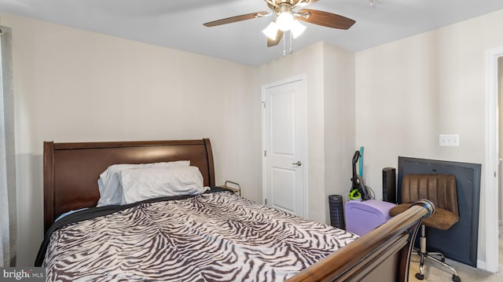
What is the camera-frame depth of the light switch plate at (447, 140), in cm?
244.3
